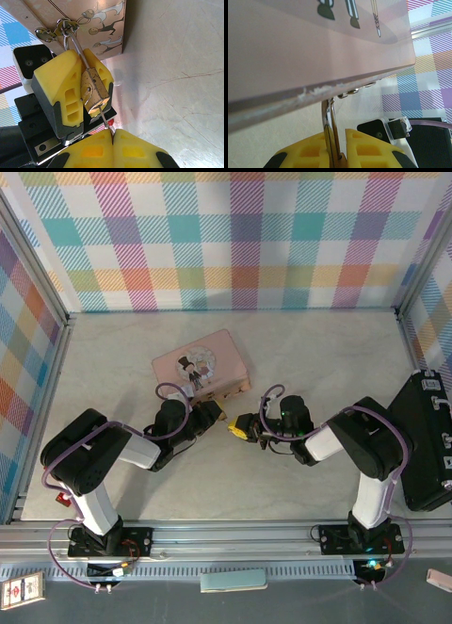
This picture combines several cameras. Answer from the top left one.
How much distance separates the camera from the padlock at (93, 94)? Give it in mm. 97
The spot at pixel (104, 102) or the spot at pixel (87, 47): which one is nearer the camera? spot at pixel (104, 102)
So how much further back is the spot at pixel (60, 56) than the spot at pixel (212, 30), then? Give it in mm. 24
Which sits further from the lens, the spot at pixel (35, 123) or the spot at pixel (190, 58)? spot at pixel (35, 123)
